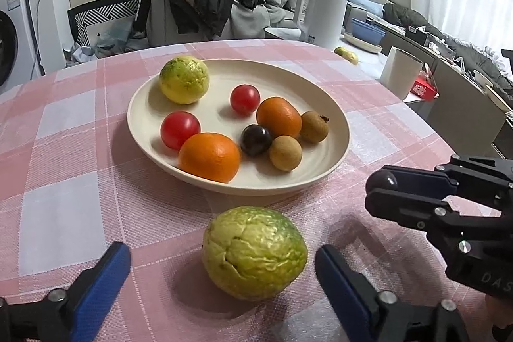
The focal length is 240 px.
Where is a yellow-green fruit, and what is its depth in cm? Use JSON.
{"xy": [185, 80], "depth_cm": 20.5}
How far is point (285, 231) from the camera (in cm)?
10.6
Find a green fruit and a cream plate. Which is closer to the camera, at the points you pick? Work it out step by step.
Green fruit: at (253, 250), depth ≈ 9.9 cm
Cream plate: at (258, 177), depth ≈ 18.1 cm
Depths: 9.9 < 18.1
Closer: green fruit
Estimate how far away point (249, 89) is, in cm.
21.8
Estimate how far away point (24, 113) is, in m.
0.235
